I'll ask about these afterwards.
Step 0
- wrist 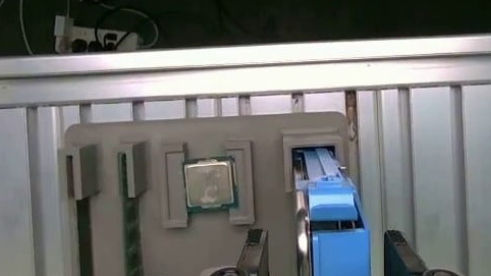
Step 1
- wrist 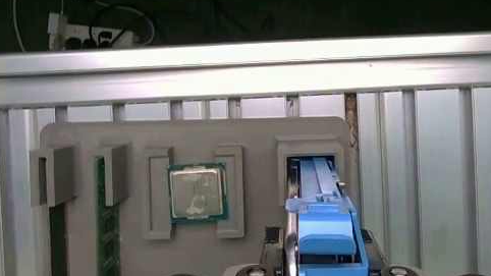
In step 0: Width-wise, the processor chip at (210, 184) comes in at 35 mm.
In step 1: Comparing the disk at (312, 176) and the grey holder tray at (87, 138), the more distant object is the grey holder tray.
